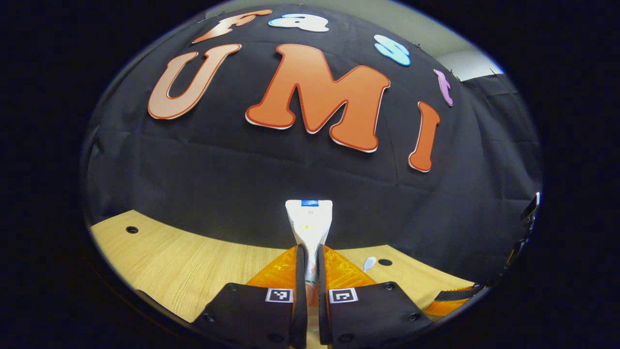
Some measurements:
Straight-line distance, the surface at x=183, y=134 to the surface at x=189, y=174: 13.3 cm.
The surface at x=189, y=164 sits 34.4 cm from the camera.
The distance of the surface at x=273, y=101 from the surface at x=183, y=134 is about 28.5 cm.
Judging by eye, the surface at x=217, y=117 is 33.1 cm from the camera.
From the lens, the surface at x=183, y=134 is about 31.9 cm away.
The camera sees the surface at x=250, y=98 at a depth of 33.6 cm.
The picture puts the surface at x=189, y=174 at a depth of 35.1 cm.
